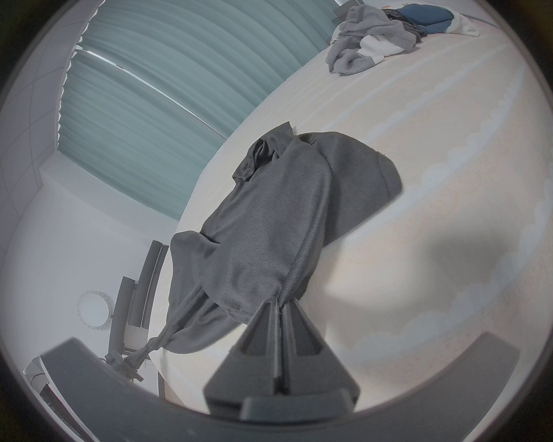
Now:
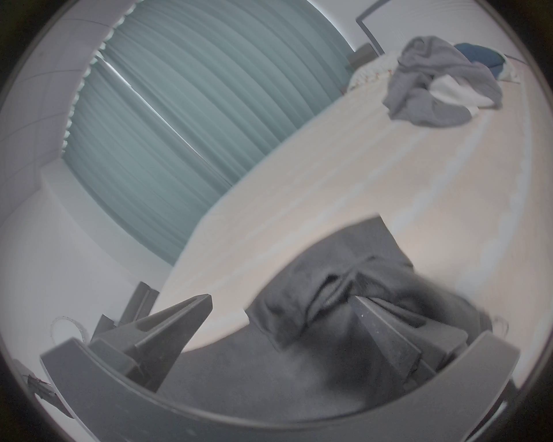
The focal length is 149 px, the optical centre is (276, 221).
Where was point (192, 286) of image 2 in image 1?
[201, 206]
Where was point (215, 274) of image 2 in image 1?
[217, 189]
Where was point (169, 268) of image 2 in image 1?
[176, 223]
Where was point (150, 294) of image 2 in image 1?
[163, 250]
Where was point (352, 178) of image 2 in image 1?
[291, 116]
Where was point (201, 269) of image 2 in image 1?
[207, 194]
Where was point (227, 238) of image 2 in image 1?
[224, 170]
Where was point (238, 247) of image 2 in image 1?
[231, 169]
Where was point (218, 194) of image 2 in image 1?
[215, 149]
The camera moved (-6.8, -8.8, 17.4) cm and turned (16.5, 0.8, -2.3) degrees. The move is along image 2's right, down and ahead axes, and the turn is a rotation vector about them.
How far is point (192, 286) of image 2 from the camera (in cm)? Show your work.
Match in image 1: (201, 206)
Lens distortion: too large to triangulate
Estimated depth: about 34.7 cm
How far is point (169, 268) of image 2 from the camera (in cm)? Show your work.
Match in image 1: (176, 223)
Lens distortion: too large to triangulate
Estimated depth: about 190.0 cm
